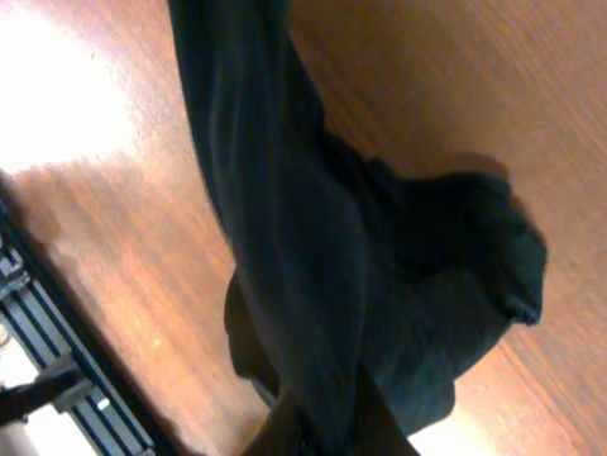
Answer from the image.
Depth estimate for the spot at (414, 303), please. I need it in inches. It's 13.3 inches away.
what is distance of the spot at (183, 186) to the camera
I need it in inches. I'd say 16.5 inches.
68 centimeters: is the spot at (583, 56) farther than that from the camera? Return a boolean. false
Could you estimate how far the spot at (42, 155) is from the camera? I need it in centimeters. Depth: 44.9 centimeters.
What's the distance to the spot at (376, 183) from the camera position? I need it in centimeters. Approximately 37.4 centimeters.
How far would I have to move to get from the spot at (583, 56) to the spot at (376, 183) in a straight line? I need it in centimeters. roughly 21.5 centimeters
